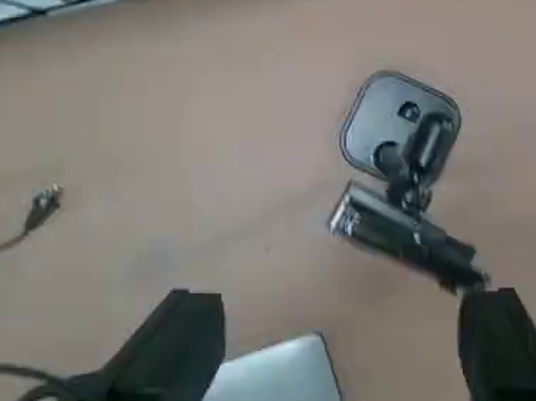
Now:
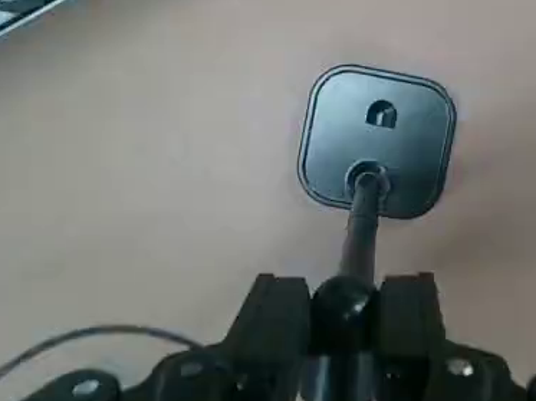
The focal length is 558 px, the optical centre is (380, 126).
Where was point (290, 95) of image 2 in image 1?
[346, 84]
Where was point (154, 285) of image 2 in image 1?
[211, 196]
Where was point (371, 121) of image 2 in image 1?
[401, 114]
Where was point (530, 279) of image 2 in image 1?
[487, 257]
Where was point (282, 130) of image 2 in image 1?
[334, 106]
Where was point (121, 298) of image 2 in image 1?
[183, 199]
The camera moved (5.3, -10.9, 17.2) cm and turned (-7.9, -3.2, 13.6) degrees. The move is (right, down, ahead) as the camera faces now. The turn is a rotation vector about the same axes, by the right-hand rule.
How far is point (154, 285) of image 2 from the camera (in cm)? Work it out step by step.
In image 1: (211, 196)
Lens distortion: small
Corrected for the turn = (211, 196) rotated by (7.9, 3.2, -13.6) degrees = (258, 152)
Disparity in y = 152 − 285 = -133 px
Pixels from centre = 152 − 126 = 26 px
Depth = (focal length × move down − pixels from centre × move ahead) / disparity = (558 × (-10.9) − 26 × 17.2) / (-133) = (-6082.2 − 447.2) / (-133) = -6529.4 / (-133) = 49.1 cm
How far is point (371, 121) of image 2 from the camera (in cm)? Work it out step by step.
In image 1: (401, 114)
Lens distortion: small
Corrected for the turn = (401, 114) rotated by (7.9, 3.2, -13.6) degrees = (420, 28)
Disparity in y = 28 − 121 = -93 px
Pixels from centre = 28 − 126 = -98 px
Depth = (focal length × move down − pixels from centre × move ahead) / disparity = (558 × (-10.9) − (-98) × 17.2) / (-93) = (-6082.2 − (-1685.6)) / (-93) = -4396.6 / (-93) = 47.3 cm
